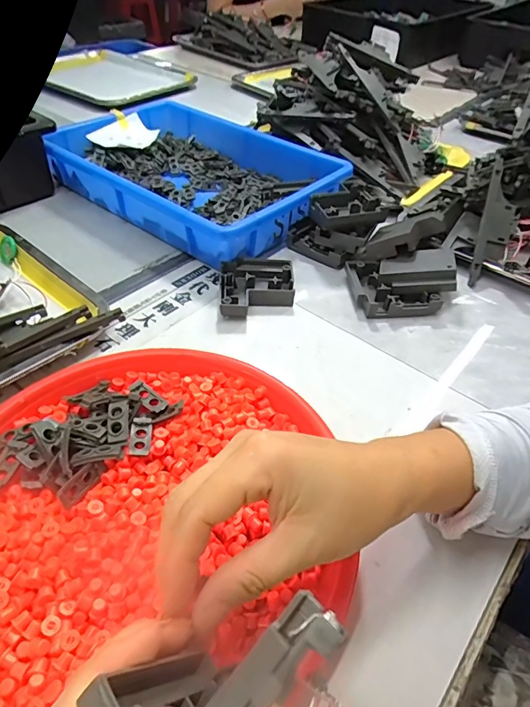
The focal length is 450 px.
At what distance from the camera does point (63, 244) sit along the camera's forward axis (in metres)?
0.536

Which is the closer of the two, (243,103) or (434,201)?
(434,201)

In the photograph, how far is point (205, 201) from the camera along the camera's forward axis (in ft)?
1.977

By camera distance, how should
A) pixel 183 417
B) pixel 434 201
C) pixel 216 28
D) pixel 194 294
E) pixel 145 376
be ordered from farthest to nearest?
pixel 216 28 → pixel 434 201 → pixel 194 294 → pixel 145 376 → pixel 183 417

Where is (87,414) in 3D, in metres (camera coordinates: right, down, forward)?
(-0.129, 0.044, 0.329)

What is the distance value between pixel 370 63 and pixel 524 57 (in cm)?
78.6

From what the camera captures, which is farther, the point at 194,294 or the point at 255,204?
the point at 255,204

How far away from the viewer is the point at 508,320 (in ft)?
1.517

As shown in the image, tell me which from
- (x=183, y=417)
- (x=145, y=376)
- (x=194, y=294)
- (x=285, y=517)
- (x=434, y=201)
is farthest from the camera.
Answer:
(x=434, y=201)

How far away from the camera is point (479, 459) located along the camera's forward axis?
235 mm

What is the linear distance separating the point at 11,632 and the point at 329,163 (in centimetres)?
57.6

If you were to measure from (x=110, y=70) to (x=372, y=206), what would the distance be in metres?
0.896

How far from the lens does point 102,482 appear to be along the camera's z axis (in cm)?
28.6

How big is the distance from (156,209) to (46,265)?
0.131m

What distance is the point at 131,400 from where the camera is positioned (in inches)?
12.96

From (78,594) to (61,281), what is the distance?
310 mm

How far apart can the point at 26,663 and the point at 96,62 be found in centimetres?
125.5

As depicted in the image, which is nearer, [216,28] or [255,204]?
[255,204]

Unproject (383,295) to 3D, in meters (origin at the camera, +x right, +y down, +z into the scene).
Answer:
(0.122, -0.060, 0.465)

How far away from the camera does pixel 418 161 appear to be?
659mm

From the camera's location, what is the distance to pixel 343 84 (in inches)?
24.51

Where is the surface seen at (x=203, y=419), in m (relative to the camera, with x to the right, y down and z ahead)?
(-0.045, 0.048, 0.330)

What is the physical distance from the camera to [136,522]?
0.872 feet
